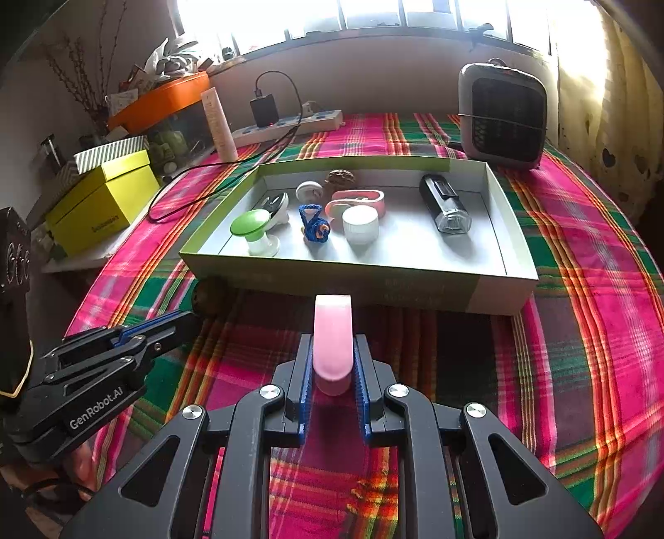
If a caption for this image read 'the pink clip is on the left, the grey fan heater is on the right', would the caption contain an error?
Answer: No.
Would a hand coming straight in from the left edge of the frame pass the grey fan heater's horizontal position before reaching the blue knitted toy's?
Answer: No.
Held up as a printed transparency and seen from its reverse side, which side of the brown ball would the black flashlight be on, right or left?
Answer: Left.
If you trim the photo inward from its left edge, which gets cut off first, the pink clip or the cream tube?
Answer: The cream tube.
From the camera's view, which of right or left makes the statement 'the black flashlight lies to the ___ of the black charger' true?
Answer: Right.
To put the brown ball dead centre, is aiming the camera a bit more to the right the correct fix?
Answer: No.
